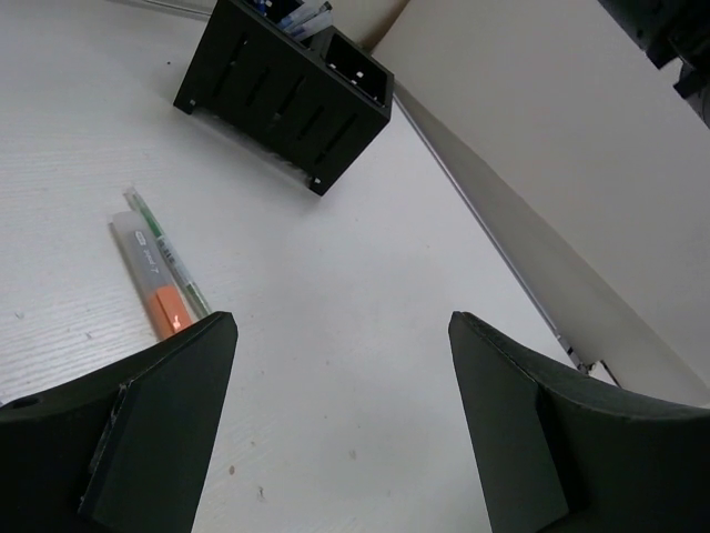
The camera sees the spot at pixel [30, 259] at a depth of 0.295 meters.
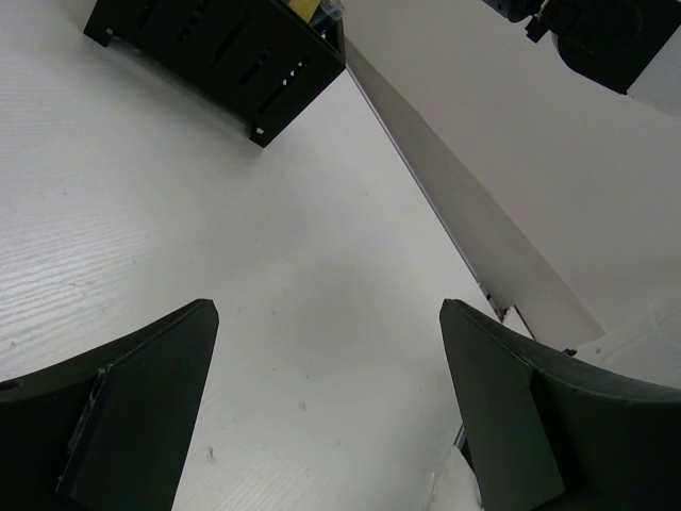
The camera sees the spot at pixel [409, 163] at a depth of 0.791 meters.
